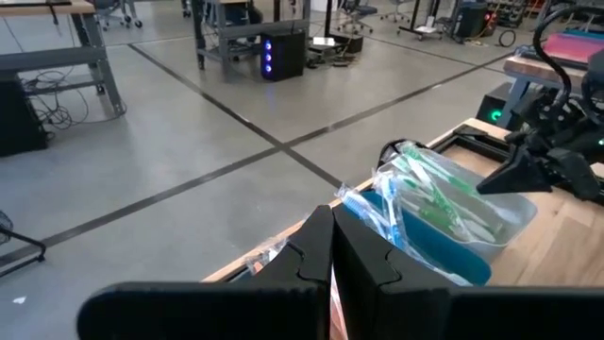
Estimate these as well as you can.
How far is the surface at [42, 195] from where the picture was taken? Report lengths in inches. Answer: 68.9
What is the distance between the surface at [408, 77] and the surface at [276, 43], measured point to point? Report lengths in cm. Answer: 169.8
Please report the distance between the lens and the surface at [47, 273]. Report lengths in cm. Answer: 133.2
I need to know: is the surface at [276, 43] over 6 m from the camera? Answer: no
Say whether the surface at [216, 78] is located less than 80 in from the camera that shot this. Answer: no
